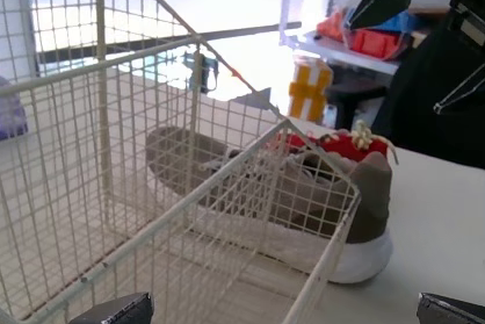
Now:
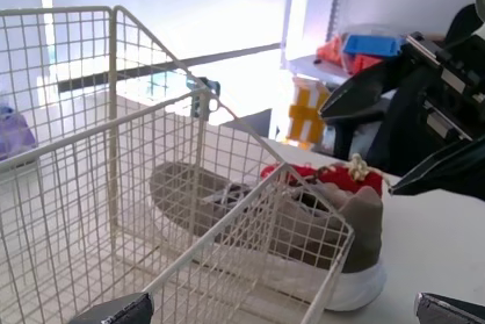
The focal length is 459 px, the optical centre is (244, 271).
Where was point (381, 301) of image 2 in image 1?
[386, 273]
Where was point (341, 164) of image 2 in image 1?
[344, 133]
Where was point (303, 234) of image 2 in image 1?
[306, 197]
